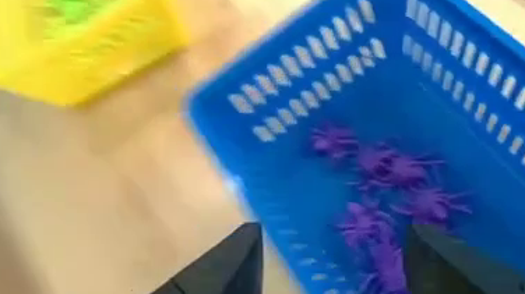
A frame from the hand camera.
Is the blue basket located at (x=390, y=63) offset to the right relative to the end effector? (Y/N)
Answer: Y
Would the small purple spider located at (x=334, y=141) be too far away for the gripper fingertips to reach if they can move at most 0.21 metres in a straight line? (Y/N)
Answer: N
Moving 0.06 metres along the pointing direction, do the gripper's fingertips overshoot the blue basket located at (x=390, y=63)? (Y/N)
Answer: N
